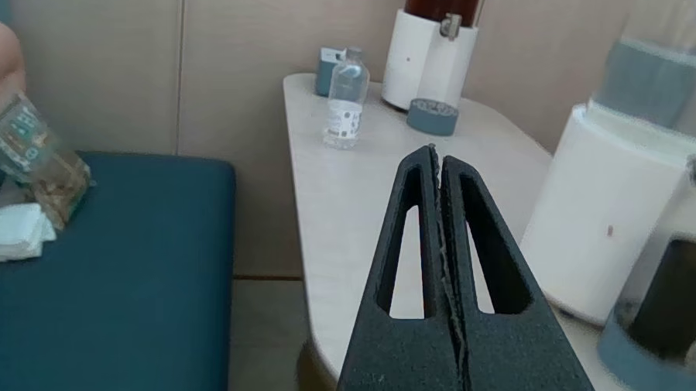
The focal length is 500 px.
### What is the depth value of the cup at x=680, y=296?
504mm

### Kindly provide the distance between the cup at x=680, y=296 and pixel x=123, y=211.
1123mm

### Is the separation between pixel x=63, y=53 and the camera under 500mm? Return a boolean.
false

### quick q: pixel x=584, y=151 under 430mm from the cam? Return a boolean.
false

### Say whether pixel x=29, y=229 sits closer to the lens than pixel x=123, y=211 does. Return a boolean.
true

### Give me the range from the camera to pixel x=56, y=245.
1059mm

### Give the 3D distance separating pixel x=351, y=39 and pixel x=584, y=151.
997mm

